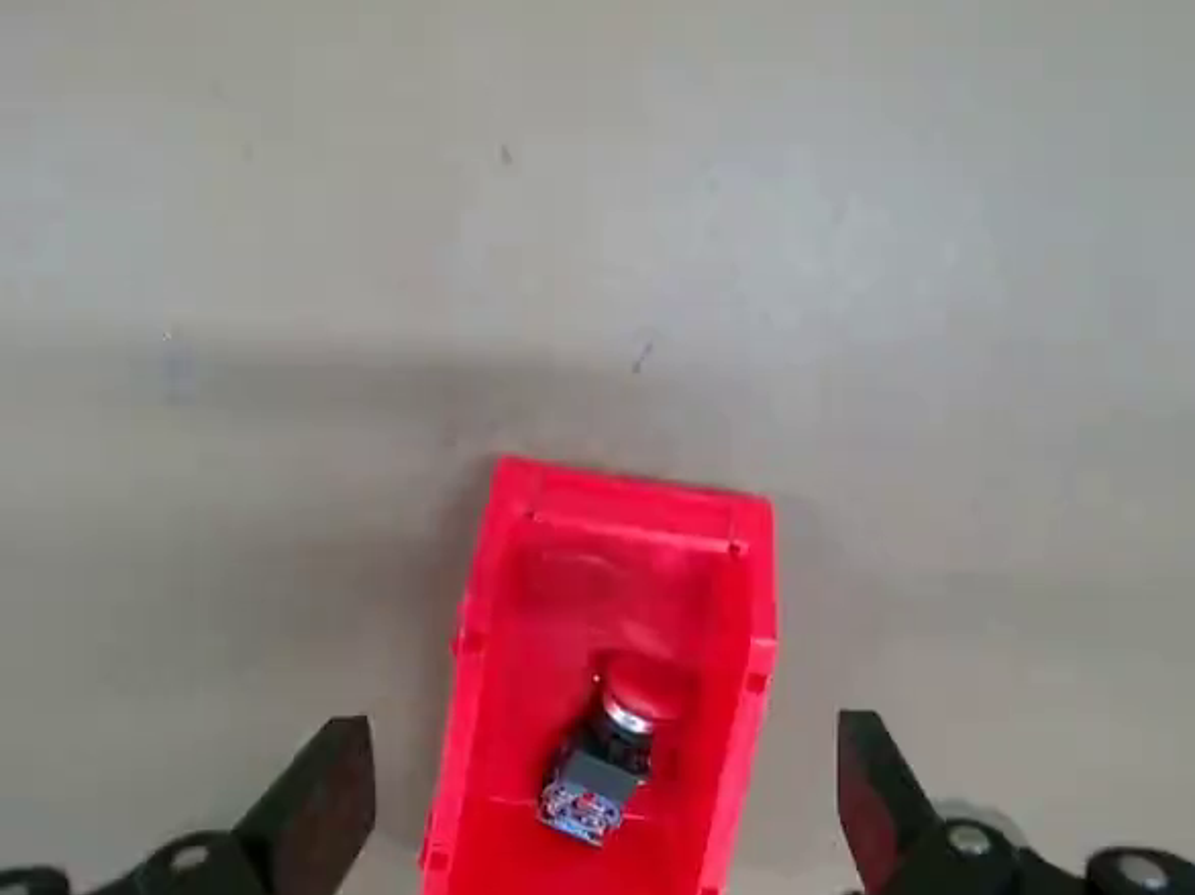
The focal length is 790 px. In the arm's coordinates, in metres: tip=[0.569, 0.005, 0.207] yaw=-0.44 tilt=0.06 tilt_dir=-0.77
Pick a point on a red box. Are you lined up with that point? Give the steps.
Red box: at (592, 565)
Spot straight below the gripper: (613, 524)
Error right in the picture: about -0.009 m
Error up in the picture: about -0.023 m
Picture right, in the arm's axes = (cos(yaw), sin(yaw)) = (cos(-0.44), sin(-0.44)) = (0.905, -0.426)
Picture up, in the arm's axes = (-sin(yaw), cos(yaw)) = (0.426, 0.905)
Move = error right * picture right + error up * picture up = -0.009 * (0.905, -0.426) + (-0.023) * (0.426, 0.905) = (-0.018, -0.017) m
Goal = tip + move = (0.569, 0.005) + (-0.018, -0.017) = (0.551, -0.012) m
Distance to move = sqrt((-0.018)^2 + (-0.017)^2) = 0.025 m
Lined up (within 0.02 m)? 0.025 >= 0.02, so no
